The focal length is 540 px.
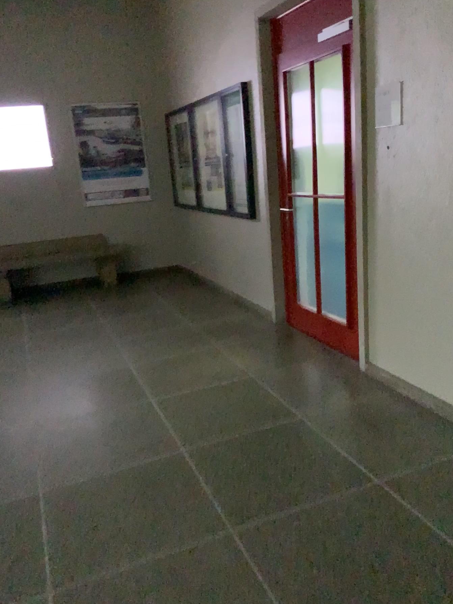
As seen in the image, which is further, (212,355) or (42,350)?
(42,350)

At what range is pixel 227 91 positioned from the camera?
4772 millimetres

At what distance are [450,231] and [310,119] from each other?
1538 mm

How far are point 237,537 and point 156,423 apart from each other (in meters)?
1.10

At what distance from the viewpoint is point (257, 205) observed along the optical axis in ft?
15.3

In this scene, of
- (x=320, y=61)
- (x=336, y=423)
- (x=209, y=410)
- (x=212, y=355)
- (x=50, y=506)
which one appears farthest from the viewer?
(x=212, y=355)

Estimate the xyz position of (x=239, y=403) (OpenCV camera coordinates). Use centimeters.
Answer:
(8, 61, 321)

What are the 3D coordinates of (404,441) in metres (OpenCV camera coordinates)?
(0.87, 0.68, 2.62)

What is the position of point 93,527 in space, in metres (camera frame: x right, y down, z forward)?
(-0.54, 0.92, 2.20)

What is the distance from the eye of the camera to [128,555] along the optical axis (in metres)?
2.02

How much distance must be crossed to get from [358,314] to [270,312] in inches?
48.6

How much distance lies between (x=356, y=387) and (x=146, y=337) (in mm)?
1978

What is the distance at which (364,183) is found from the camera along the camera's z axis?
316cm

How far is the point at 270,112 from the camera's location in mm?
4229

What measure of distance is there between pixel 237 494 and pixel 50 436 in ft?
4.02

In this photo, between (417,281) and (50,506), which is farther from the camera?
(417,281)

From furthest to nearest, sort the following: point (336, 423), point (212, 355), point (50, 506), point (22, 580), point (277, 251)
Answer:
point (277, 251)
point (212, 355)
point (336, 423)
point (50, 506)
point (22, 580)

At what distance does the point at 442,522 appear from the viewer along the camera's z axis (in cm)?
203

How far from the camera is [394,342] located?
125 inches

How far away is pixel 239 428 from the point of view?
2.91 meters

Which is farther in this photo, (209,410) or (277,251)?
(277,251)

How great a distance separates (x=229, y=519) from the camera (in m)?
2.18

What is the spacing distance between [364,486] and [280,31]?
3211mm
